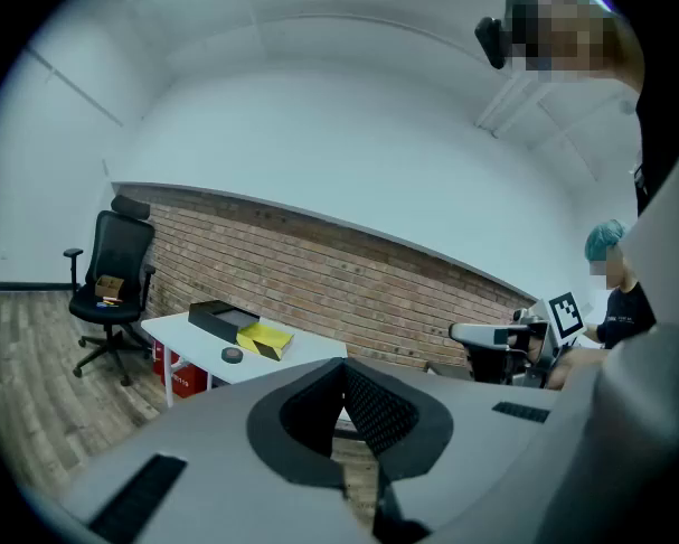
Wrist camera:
**Question:** Find the distance between pixel <424, 206> and the camera.
A: 90.0 centimeters
B: 42.2 centimeters
C: 19.8 centimeters
**Answer:** A

**Question:** Is the camera more than 200 centimeters away from pixel <346, 346>?
A: No
B: Yes
**Answer:** A

**Question:** Say the depth of pixel <253, 209>.
A: 55.4 centimeters
B: 101.6 centimeters
**Answer:** B

**Question:** What distance separates pixel <424, 206> from pixel <409, 325>?
A: 73.4 centimeters
B: 35.6 centimeters
C: 17.3 centimeters
**Answer:** A

**Question:** How far does pixel <409, 325> lie from the point of view of this shot?
A: 100.1 centimeters
B: 48.1 centimeters
**Answer:** A

**Question:** Estimate the camera's range to pixel <399, 275>.
A: 101.9 centimeters
B: 56.9 centimeters
C: 182.4 centimeters
D: 326.6 centimeters
**Answer:** A

